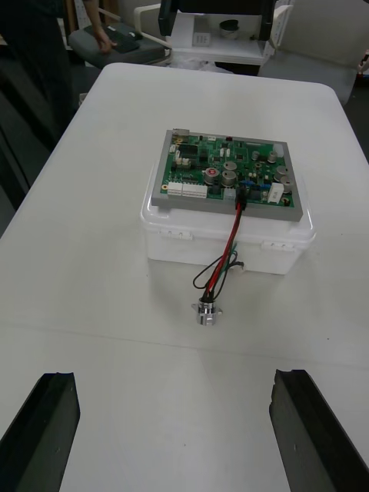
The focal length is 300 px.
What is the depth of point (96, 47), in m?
1.576
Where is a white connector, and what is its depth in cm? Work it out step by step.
Position in the image: (187, 190)
Endpoints: (182, 189), (207, 192)
Size in pixels = √((207 - 182)² + (192 - 189)²) = 25 px
True size ≈ 3.1 cm
Depth = focal length · true size / size in pixels = 300 · 3.1 / 25 = 37.2 cm
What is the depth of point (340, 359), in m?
0.409
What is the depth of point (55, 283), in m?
0.458
